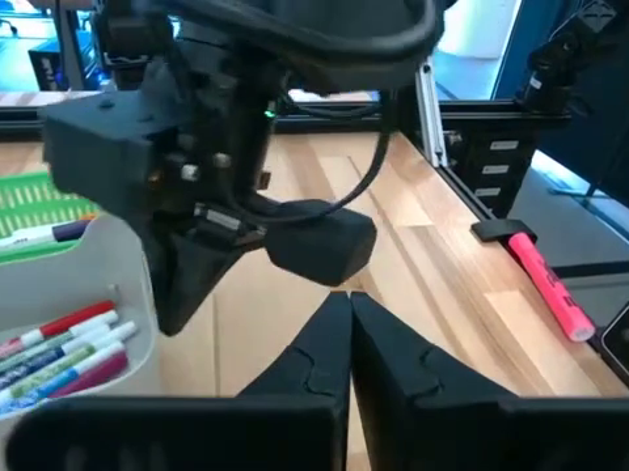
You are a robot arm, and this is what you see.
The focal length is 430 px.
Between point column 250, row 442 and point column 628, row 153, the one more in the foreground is point column 250, row 442.
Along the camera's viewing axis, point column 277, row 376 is 6.4 cm out.
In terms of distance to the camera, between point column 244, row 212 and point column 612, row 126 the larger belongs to point column 612, row 126.
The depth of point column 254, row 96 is 16.4 cm.
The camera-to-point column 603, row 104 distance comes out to 209.8 cm.
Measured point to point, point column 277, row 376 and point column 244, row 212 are 12.7 cm apart.
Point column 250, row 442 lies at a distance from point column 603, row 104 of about 260.2 cm.
